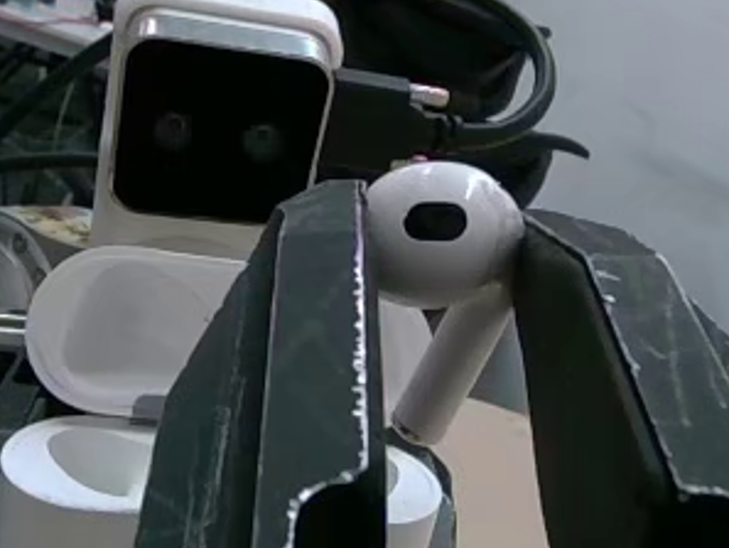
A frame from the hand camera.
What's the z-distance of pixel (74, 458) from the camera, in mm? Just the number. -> 131
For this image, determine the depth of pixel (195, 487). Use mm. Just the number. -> 62
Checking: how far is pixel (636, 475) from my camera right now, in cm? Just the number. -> 6.5
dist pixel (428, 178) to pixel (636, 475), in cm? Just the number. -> 4.4
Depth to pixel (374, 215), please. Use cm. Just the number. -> 10.0
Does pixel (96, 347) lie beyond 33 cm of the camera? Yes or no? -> no
